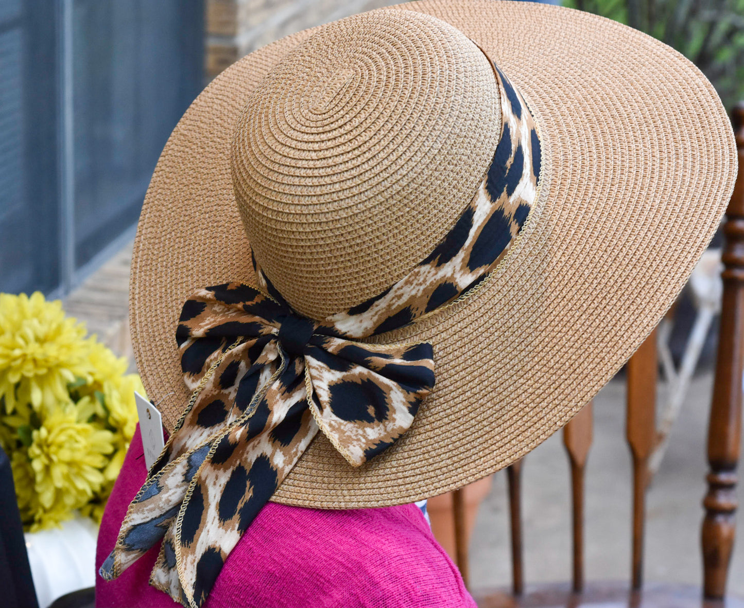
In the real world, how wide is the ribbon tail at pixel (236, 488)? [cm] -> Something like 5 centimetres.
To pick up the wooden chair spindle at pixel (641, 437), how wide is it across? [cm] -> Best guess: 2 centimetres.
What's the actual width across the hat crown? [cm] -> I'd estimate 19 centimetres.
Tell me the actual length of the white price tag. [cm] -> 5 centimetres.
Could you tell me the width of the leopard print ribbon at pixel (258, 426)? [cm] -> That'd be about 14 centimetres.
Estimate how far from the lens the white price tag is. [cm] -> It's roughly 77 centimetres from the lens.
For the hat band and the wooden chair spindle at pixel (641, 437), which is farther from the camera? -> The wooden chair spindle is deeper.
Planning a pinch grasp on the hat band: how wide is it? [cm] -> It's about 3 centimetres across.
